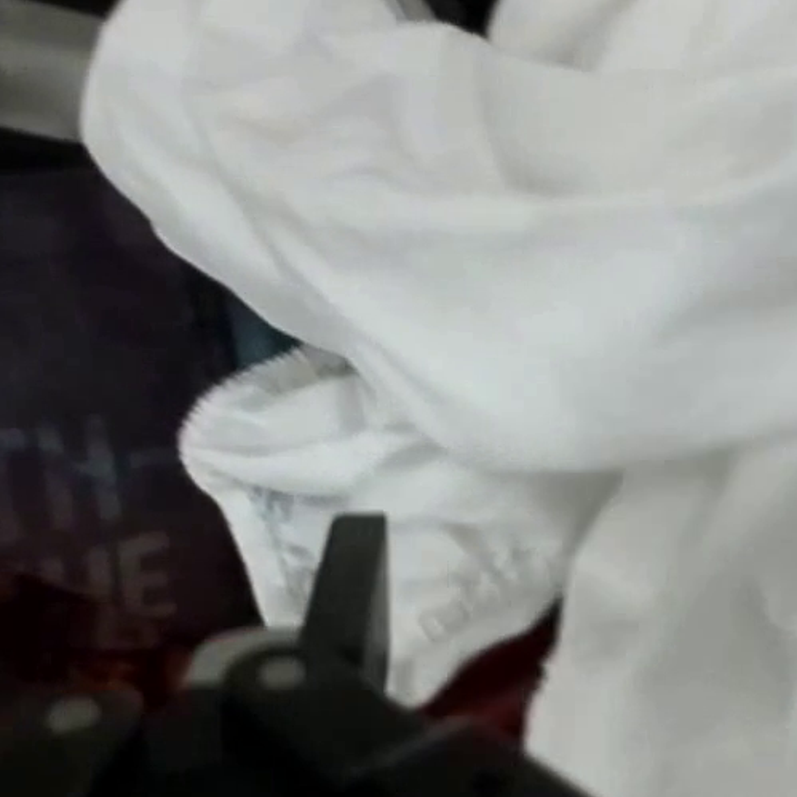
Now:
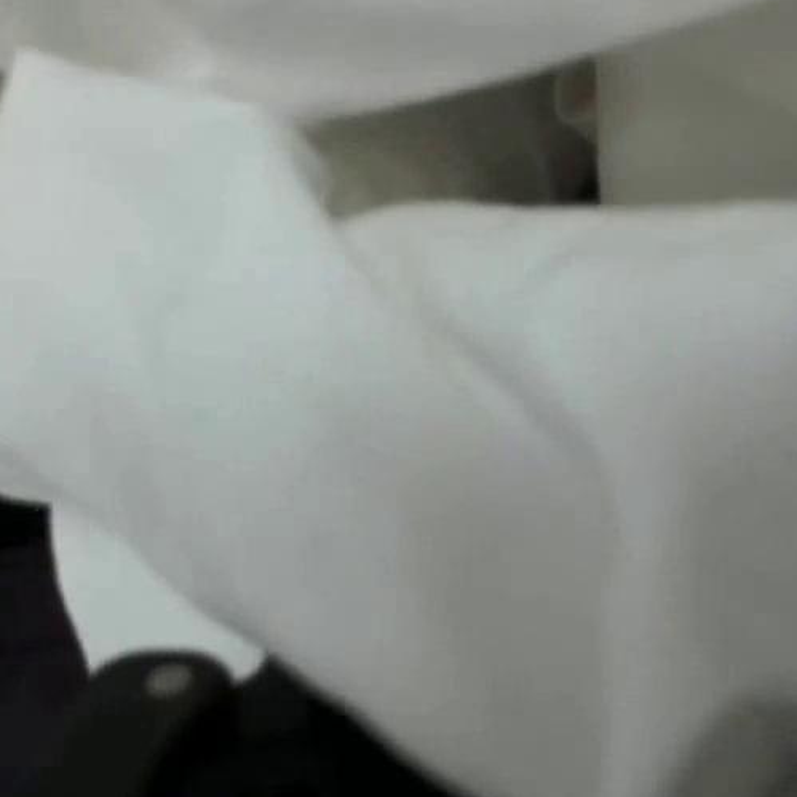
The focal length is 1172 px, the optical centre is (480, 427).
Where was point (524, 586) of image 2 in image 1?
out of view
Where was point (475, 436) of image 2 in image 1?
out of view
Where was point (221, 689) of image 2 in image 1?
on the gripper
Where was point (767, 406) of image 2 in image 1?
out of view
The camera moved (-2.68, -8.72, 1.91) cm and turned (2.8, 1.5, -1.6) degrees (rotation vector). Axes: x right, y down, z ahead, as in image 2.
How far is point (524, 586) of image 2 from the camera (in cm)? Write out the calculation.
In image 1: out of view, so can't triangulate
Depth ≈ 10.7 cm
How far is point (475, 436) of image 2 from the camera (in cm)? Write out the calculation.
In image 1: out of view, so can't triangulate
Depth ≈ 11.1 cm
